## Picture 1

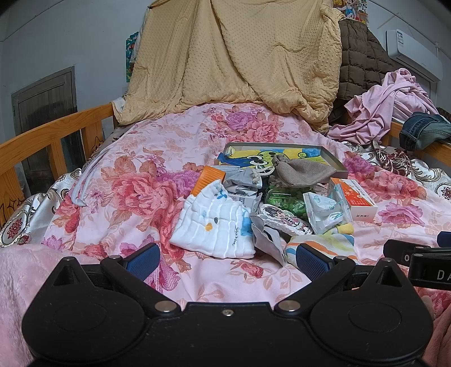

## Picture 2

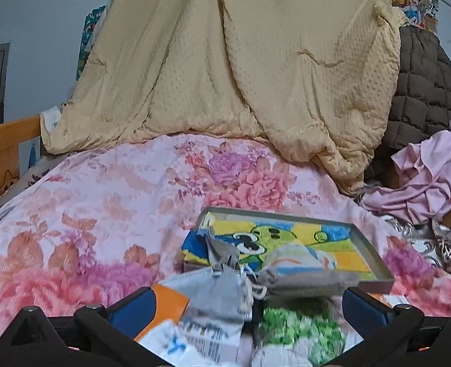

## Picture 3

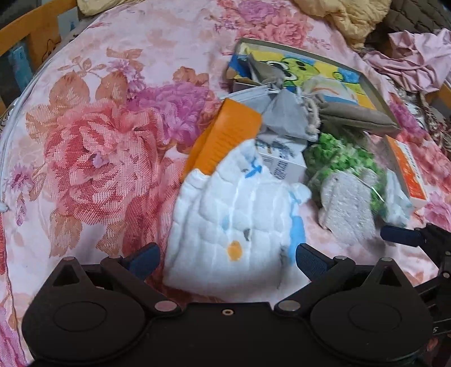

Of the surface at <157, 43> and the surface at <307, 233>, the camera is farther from the surface at <157, 43>.
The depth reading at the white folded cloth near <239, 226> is 6 inches.
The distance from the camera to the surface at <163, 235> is 7 inches.
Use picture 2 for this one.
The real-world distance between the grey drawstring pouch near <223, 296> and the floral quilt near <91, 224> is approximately 10 inches.
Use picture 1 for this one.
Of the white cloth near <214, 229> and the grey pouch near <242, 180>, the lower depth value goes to the white cloth.
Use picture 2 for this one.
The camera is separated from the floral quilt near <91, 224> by 17 inches.
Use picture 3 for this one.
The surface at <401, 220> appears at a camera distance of 8 inches.
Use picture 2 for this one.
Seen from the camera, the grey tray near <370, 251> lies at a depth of 21 inches.
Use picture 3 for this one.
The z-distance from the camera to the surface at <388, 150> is 11 inches.
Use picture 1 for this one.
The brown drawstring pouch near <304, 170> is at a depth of 17 inches.
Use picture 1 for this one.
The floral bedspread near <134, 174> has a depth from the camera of 16 inches.
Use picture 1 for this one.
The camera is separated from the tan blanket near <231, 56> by 39 inches.
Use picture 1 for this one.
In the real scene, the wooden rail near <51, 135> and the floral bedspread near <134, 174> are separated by 11 inches, point to point.
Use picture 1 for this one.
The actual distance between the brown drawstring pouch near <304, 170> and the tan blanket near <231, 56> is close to 36 inches.
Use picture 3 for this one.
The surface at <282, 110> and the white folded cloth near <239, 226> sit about 6 inches from each other.
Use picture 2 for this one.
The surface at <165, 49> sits 39 inches from the camera.
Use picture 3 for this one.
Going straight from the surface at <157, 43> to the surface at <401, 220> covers 19 inches.
